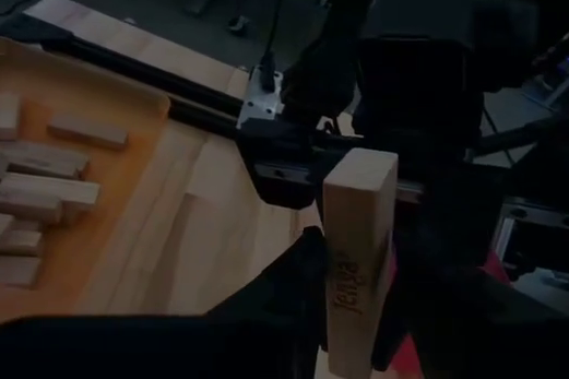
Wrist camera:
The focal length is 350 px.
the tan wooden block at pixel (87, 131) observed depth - 39.0 cm
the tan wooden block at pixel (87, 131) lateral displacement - left by 28.3 cm
